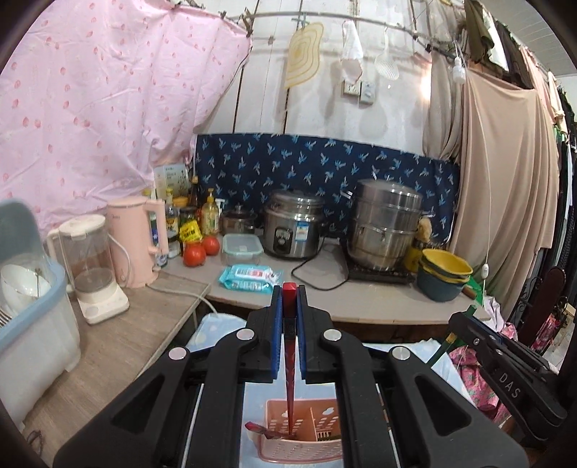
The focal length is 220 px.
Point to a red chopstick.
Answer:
(289,374)

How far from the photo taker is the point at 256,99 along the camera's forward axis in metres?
1.07

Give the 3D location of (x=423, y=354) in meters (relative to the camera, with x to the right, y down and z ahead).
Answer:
(0.374, 0.337, 0.465)

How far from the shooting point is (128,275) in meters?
0.46

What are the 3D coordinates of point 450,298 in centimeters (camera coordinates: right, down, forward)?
(63.2, 25.5, 67.3)

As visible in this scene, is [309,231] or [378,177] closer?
[309,231]

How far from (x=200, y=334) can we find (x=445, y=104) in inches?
58.37

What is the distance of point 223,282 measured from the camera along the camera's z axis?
65.1 cm

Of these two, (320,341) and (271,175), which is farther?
(271,175)

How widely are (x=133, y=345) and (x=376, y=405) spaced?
0.49 meters

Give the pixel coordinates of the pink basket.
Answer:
(303, 452)

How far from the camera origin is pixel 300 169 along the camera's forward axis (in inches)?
41.76

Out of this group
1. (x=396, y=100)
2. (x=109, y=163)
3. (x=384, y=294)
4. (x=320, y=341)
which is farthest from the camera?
(x=396, y=100)

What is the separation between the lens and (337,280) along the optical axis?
79.1 centimetres

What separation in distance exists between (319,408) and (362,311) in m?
0.43

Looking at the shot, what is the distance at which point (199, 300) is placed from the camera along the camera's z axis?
0.55 metres

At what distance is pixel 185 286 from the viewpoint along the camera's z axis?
1.923 feet

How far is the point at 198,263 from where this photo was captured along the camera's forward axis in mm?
748

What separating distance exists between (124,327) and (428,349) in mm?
800
